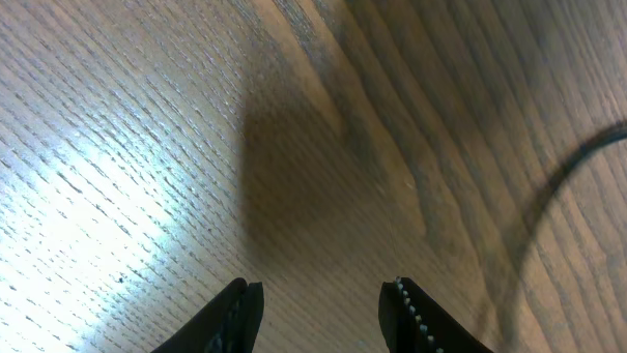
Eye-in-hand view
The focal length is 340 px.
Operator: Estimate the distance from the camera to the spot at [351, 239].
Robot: 5.5 inches
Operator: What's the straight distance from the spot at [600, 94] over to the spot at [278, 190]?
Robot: 6.0 inches
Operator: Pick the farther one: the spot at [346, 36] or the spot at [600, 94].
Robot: the spot at [600, 94]
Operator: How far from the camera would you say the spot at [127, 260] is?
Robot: 4.9 inches
